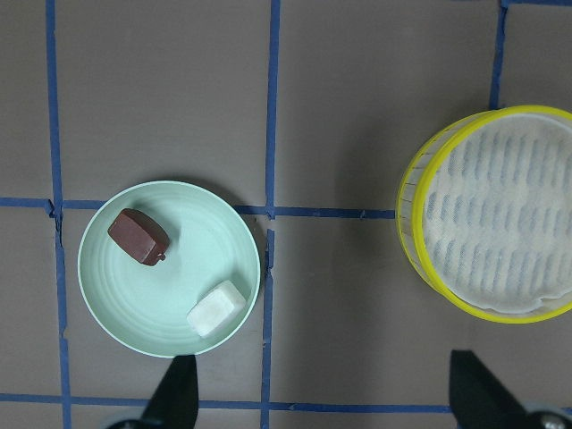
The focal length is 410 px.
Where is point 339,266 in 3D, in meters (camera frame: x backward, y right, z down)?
(-0.481, 0.059, 0.059)

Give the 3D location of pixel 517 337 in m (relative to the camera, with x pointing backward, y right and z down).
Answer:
(-0.493, 0.274, 0.145)

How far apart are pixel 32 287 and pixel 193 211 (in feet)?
0.692

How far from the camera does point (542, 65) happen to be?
0.454m

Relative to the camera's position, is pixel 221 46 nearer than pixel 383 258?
Yes

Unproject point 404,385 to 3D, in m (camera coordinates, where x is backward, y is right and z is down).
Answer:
(-0.501, 0.140, 0.205)

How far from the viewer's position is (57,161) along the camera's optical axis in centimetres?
46.2

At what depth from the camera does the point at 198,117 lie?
0.458 m

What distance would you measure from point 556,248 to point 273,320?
1.068 ft

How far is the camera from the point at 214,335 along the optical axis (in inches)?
18.63

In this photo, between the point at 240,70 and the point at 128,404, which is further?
the point at 128,404

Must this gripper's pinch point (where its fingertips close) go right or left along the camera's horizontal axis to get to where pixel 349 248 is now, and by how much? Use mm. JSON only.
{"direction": "right", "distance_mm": 58}

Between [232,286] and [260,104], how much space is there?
0.670 ft

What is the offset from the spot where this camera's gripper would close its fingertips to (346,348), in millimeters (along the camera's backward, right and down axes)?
(-334, 57, 100)

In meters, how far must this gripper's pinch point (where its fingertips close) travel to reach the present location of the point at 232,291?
0.303

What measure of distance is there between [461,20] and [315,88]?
17.3 cm

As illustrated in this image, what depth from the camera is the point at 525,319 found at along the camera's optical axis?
0.425 m

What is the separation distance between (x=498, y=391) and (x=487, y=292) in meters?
0.374

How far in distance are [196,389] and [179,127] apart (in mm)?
361

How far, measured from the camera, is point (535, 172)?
0.441 meters

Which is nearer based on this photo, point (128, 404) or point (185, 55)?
point (185, 55)

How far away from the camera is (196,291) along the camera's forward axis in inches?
18.83

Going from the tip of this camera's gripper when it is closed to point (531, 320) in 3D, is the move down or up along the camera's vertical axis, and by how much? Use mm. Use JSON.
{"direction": "down", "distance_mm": 49}

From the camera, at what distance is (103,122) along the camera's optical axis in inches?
18.01

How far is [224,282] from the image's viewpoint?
455 mm
